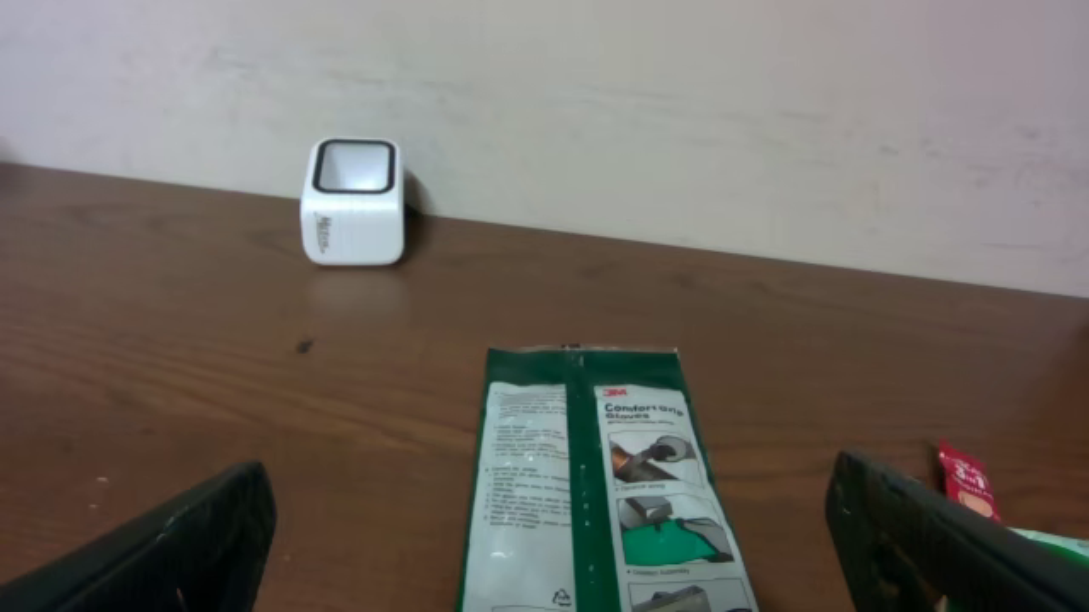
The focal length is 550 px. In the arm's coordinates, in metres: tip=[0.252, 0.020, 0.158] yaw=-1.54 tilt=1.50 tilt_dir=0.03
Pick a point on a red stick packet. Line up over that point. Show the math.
Red stick packet: at (965, 478)
Spot straight below the gripper: below the image
Gap right in the image ≈ 0.268 m
Gap up in the image ≈ 0.176 m
Image right, in the arm's axes = (cos(yaw), sin(yaw)) = (cos(-1.54), sin(-1.54)) = (0.031, -1.000)
Image up, in the arm's axes = (-sin(yaw), cos(yaw)) = (1.000, 0.031)
Move = gap right · image right + gap up · image up = 0.268 · (0.031, -1.000) + 0.176 · (1.000, 0.031) = (0.184, -0.263) m
Goal = tip + move = (0.252, 0.020) + (0.184, -0.263) = (0.436, -0.243) m
Distance to move = √(0.184² + (-0.263)²) = 0.321 m
Lined up before the move (within 0.02 m)? 0.321 ≥ 0.02, so no
